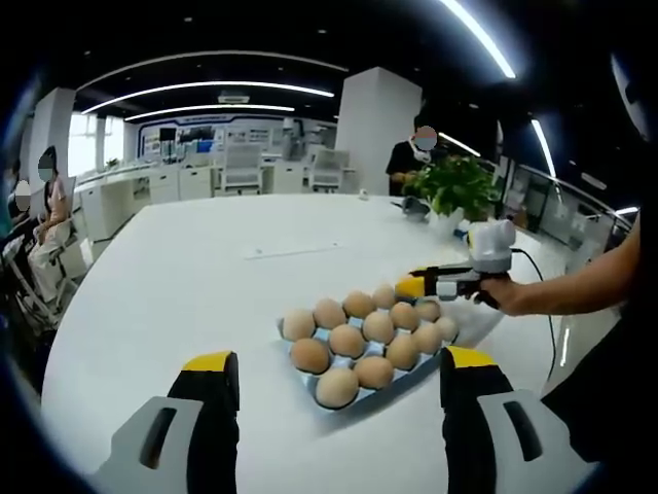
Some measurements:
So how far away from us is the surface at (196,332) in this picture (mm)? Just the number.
249

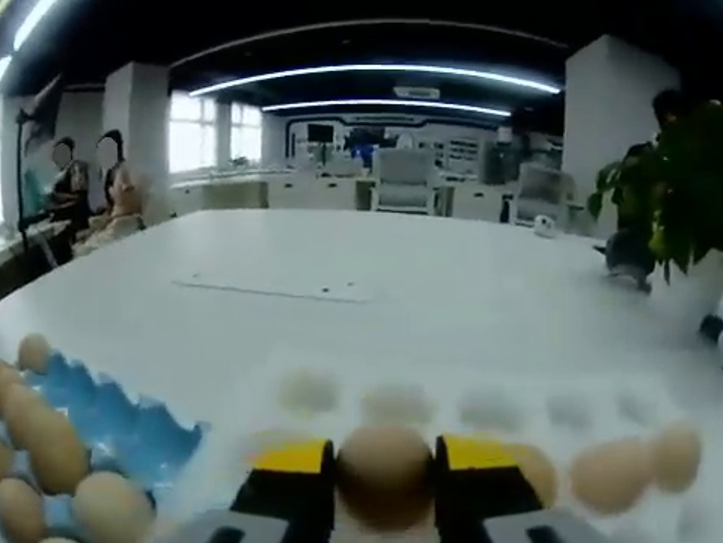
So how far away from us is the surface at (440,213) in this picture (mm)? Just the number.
2534

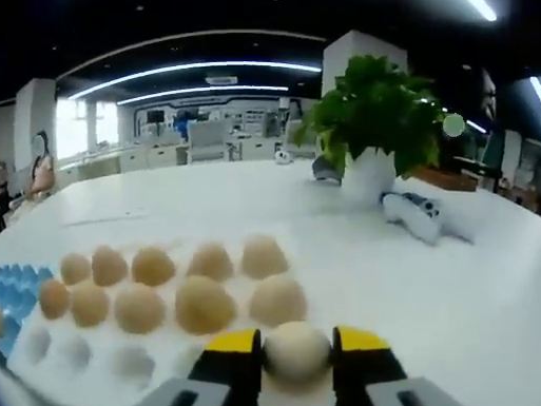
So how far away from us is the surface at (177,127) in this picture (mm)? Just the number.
3209

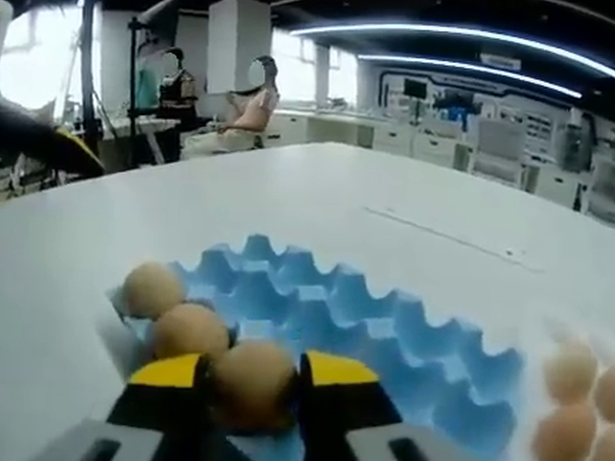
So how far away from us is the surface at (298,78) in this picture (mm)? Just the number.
5335

